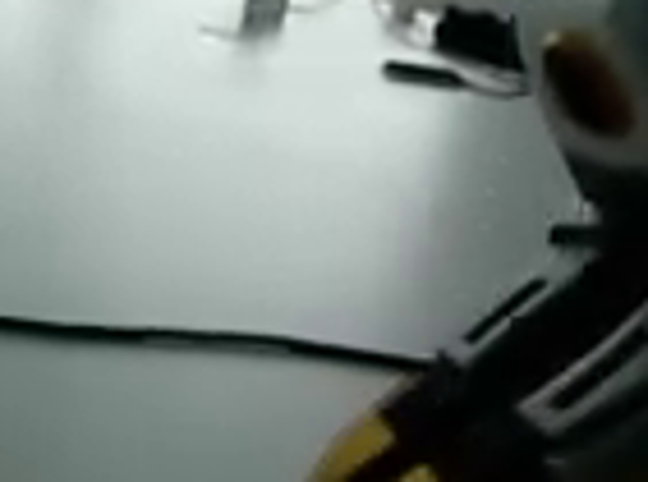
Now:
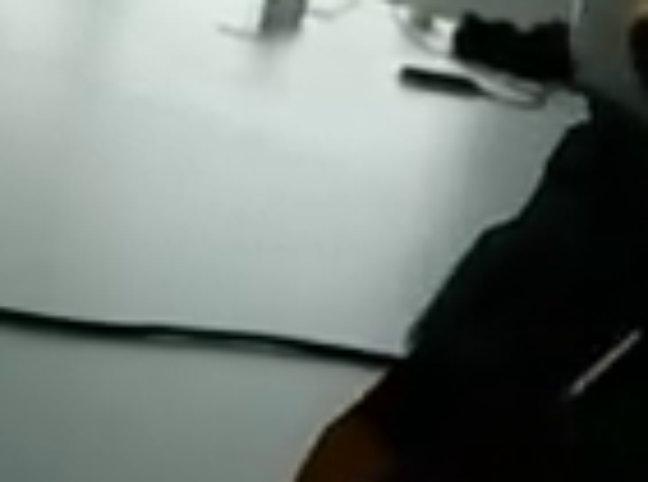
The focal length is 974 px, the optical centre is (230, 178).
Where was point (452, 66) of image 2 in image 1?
[435, 59]
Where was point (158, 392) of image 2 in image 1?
[153, 394]
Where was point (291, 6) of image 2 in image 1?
[273, 4]
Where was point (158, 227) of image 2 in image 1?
[147, 229]
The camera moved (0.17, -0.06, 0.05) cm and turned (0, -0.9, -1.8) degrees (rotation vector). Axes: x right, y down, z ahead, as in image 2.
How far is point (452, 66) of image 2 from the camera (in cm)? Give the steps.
Same point in image 1: (435, 59)
Lens distortion: small
Corrected for the turn = (435, 59) rotated by (0, 0.9, 1.8) degrees = (455, 65)
Disparity in x = 455 − 452 = 3 px, too small to triangulate
Depth by eye ≈ 151.1 cm
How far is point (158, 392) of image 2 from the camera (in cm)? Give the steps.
Same point in image 1: (153, 394)
Lens distortion: small
Corrected for the turn = (153, 394) rotated by (0, 0.9, 1.8) degrees = (162, 391)
Disparity in x = 162 − 158 = 4 px, too small to triangulate
Depth by eye ≈ 49.9 cm
